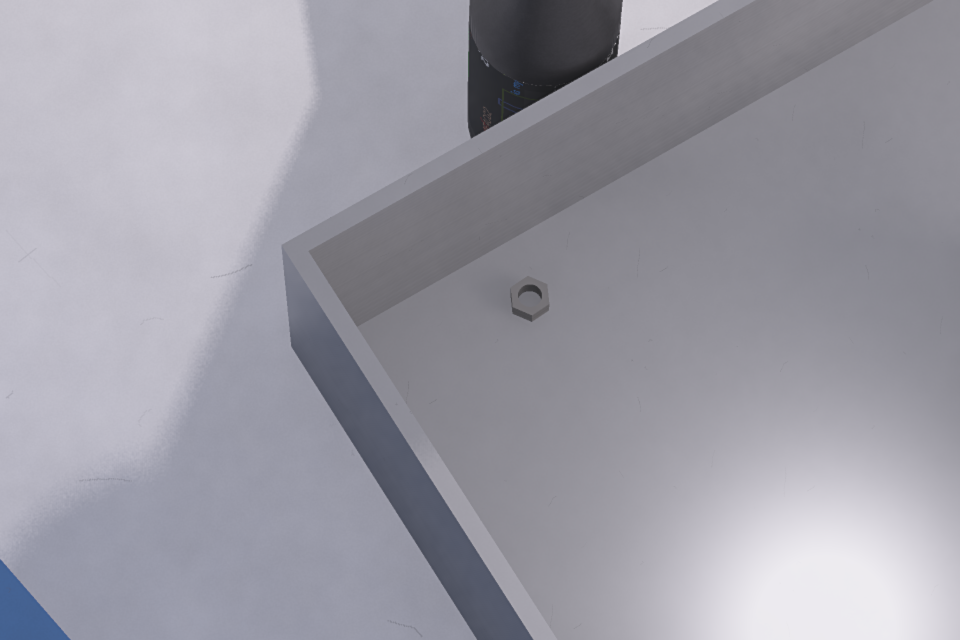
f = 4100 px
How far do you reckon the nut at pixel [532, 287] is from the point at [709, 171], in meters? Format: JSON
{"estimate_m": 0.10}
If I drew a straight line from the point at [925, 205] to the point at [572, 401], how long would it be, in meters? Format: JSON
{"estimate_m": 0.18}
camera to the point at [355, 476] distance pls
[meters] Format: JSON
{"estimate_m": 1.76}
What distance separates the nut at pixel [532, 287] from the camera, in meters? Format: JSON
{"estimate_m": 1.79}
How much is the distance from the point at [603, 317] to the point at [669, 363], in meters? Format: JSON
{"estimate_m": 0.04}
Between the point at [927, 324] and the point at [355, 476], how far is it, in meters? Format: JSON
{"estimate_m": 0.26}
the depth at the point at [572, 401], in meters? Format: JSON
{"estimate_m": 1.77}
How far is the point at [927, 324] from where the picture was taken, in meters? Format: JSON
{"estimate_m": 1.79}
